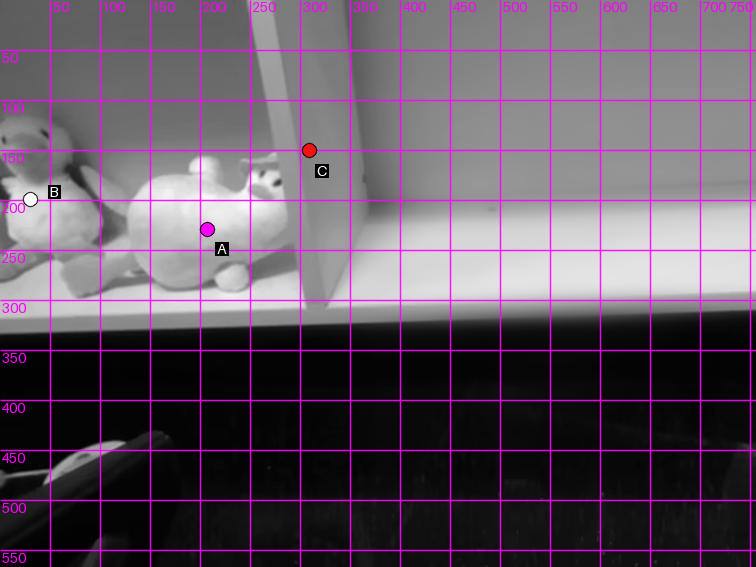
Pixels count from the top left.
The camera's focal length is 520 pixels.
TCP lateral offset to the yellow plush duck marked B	32 cm to the left
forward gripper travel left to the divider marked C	22 cm
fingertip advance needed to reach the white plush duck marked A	23 cm
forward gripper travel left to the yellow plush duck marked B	31 cm
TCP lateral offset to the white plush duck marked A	14 cm to the left
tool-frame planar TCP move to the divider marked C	7 cm to the left; 0 cm up
